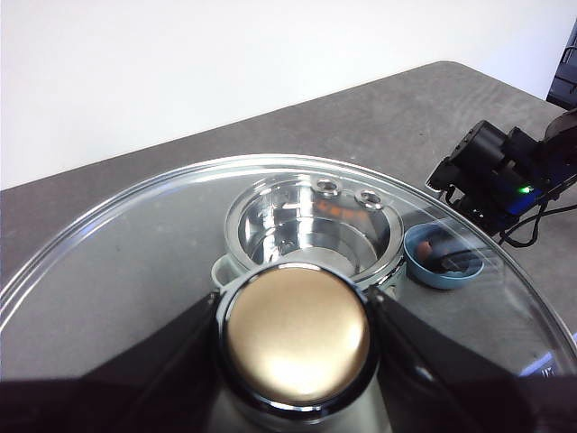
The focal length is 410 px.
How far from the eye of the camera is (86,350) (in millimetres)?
168

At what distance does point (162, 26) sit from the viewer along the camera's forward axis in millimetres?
802

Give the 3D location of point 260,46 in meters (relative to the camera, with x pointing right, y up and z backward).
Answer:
(-0.079, 0.385, -0.925)

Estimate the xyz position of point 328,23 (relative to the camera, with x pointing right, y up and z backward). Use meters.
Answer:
(0.079, 0.460, -0.974)

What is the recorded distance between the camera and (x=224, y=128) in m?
0.98

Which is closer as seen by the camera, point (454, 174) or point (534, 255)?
point (454, 174)

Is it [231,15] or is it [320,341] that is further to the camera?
[231,15]

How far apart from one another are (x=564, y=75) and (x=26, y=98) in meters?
2.04

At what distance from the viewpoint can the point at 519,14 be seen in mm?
1296

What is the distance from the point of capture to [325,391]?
0.09m

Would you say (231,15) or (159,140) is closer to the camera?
(231,15)

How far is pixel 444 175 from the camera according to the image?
52.4cm

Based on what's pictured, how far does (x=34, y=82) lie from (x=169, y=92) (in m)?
0.25

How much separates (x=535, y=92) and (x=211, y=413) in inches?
74.17

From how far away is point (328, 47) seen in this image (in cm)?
101.5

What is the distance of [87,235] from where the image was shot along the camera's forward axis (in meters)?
0.17

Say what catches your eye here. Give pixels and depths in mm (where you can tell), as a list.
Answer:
- lid (136, 262): 182 mm
- open steamer (311, 226)

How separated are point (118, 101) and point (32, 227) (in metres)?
0.30
